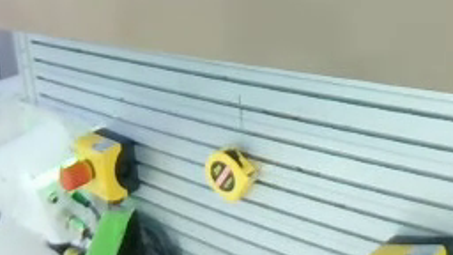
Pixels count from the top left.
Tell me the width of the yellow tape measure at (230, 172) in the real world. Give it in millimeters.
Around 58 millimeters, I'd say.

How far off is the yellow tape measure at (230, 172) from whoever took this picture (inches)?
Estimated at 28.7 inches.

